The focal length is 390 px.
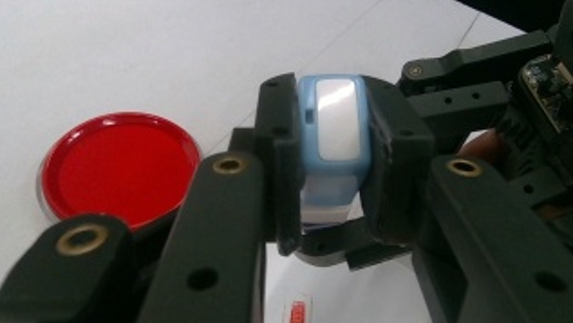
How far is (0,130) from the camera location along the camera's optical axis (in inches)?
8.61

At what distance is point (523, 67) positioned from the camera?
0.442 ft

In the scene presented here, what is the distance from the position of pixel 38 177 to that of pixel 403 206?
0.177 m

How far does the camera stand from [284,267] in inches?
7.94

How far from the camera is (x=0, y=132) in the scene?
0.218 m

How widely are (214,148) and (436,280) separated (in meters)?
0.180

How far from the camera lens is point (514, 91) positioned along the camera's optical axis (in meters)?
0.140

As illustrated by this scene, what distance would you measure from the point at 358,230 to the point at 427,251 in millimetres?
45

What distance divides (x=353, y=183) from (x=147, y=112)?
0.183 m

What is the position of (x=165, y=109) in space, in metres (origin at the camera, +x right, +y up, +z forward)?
(-0.077, 0.034, 0.252)

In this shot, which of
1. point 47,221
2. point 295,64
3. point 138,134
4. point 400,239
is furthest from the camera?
point 295,64

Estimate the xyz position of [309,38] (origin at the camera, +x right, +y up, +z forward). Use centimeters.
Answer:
(2.0, 10.6, 33.2)

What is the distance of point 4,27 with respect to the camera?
0.268 meters

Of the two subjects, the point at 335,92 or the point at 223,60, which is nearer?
the point at 335,92

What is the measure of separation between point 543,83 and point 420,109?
41 mm

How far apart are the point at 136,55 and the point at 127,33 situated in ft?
0.086

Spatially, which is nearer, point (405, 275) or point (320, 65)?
point (405, 275)

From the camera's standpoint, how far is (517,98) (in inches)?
5.45

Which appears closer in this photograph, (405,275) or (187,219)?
(187,219)

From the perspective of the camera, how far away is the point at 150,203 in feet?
0.641

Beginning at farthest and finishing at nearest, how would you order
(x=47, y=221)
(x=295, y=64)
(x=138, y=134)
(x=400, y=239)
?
(x=295, y=64)
(x=138, y=134)
(x=47, y=221)
(x=400, y=239)

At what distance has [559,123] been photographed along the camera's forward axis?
0.124 meters

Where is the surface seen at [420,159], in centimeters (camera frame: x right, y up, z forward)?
(2.9, 0.0, 8.4)
